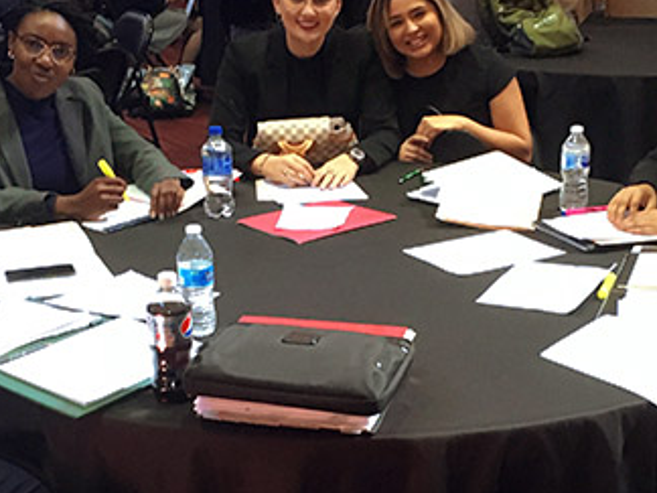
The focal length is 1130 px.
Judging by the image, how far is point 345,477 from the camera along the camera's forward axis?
1794 millimetres

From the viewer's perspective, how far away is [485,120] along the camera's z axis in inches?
140

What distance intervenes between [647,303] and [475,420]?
624 mm

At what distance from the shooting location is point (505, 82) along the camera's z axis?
139 inches

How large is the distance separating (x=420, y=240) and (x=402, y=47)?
3.23 ft

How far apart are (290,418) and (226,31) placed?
16.7 feet

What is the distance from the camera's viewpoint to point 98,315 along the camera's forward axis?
226 centimetres

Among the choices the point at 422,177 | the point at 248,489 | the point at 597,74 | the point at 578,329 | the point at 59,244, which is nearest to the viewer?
the point at 248,489

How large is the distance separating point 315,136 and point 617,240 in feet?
3.52

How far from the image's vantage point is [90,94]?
3.27m

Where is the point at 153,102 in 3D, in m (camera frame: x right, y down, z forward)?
(-1.04, -0.85, 6.73)

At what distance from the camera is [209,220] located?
288cm

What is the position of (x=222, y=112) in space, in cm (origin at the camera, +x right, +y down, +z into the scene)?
(-33, -41, 347)

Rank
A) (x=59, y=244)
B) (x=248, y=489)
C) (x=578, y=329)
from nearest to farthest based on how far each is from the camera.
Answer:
(x=248, y=489) < (x=578, y=329) < (x=59, y=244)

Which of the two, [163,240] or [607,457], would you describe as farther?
[163,240]

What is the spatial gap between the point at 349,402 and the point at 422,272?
0.78m

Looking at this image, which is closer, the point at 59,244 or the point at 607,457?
the point at 607,457

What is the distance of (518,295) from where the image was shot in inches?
91.4

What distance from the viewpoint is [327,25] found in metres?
3.47

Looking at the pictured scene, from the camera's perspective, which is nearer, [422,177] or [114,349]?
[114,349]

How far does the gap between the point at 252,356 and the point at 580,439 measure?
0.54m

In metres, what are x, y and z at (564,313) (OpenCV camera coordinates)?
(0.46, 0.13, 2.23)

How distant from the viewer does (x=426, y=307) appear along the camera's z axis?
227 cm
